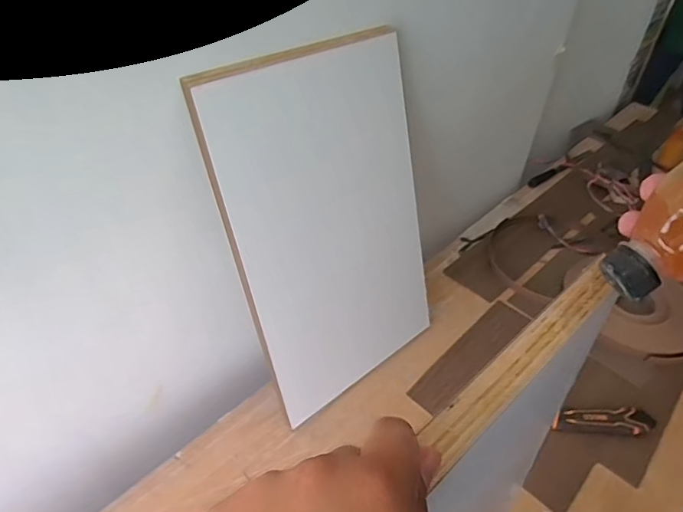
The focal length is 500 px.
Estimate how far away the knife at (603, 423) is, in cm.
83.3
